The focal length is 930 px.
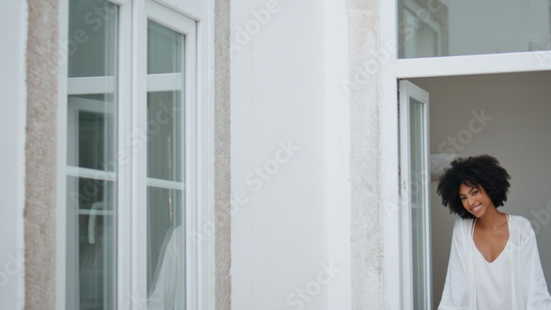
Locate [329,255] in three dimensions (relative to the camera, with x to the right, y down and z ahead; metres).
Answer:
(0.25, 0.45, 4.23)

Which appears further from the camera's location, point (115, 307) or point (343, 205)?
point (343, 205)

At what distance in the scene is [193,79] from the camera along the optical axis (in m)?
3.53

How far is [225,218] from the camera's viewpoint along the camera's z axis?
3.60 m

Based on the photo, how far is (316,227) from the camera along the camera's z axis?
4.11 m

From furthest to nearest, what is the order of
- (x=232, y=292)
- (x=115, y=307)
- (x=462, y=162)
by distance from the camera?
(x=462, y=162) > (x=232, y=292) > (x=115, y=307)

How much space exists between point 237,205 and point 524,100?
3.29m

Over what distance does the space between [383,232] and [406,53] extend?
0.83 metres

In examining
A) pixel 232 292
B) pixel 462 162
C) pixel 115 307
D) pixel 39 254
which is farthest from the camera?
pixel 462 162

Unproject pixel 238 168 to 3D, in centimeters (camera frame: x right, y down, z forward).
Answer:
(-15, 5, 368)

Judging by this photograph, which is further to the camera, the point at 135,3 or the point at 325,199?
the point at 325,199

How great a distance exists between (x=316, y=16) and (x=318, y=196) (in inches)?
32.2

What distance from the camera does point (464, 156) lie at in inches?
254

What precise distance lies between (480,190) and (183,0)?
2001 mm

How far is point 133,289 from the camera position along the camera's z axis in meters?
3.05

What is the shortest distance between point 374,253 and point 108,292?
1.56 metres

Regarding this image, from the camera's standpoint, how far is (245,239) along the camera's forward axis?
3.69 meters

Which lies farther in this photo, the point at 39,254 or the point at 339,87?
the point at 339,87

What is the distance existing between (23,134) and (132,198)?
2.60 feet

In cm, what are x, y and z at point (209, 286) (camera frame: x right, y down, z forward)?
(-25, 49, 351)

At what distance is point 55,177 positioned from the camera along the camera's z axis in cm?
246

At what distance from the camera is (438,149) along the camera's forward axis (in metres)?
6.53

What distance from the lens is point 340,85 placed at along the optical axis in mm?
4248
